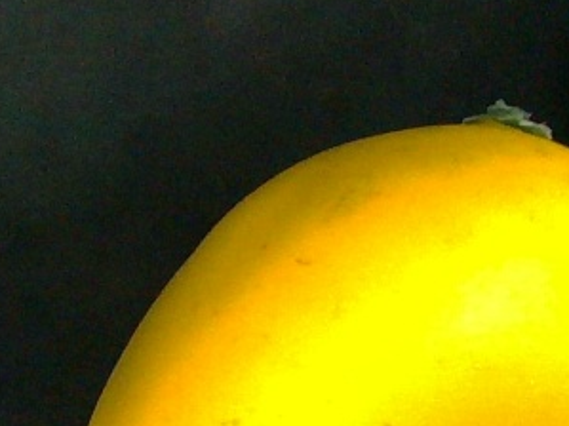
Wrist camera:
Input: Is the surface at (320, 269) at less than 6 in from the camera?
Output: yep
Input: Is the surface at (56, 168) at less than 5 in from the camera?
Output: nope
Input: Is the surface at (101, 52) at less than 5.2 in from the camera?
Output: nope
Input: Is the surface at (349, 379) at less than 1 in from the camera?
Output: nope
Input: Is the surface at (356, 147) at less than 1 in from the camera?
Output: nope
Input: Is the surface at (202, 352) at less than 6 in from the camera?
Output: yep
